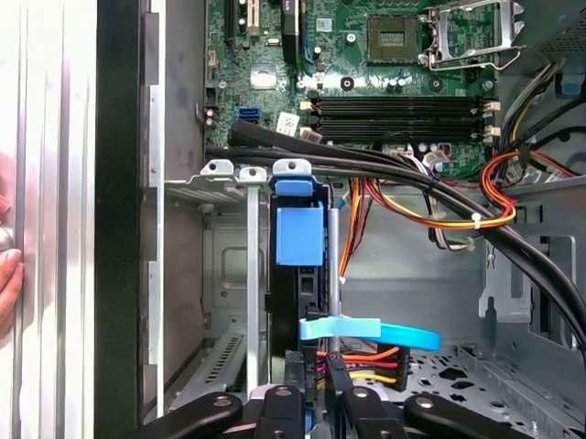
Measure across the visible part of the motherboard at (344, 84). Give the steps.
Physical span ≈ 24.5 cm
Opposite edges: (206, 79), (496, 91)
Apparent span = √((496 − 206)² + (91 − 79)²) = 290 px
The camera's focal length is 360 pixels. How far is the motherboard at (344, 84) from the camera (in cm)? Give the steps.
Distance from the camera = focal length × physical span ÷ apparent span = 360 × 24.5 ÷ 290 = 30.4 cm
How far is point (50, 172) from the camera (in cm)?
32.7
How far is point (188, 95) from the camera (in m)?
0.267
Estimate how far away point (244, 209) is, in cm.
31.9
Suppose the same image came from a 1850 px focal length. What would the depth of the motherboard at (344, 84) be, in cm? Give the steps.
Distance from the camera = focal length × physical span ÷ apparent span = 1850 × 24.5 ÷ 290 = 156.3 cm
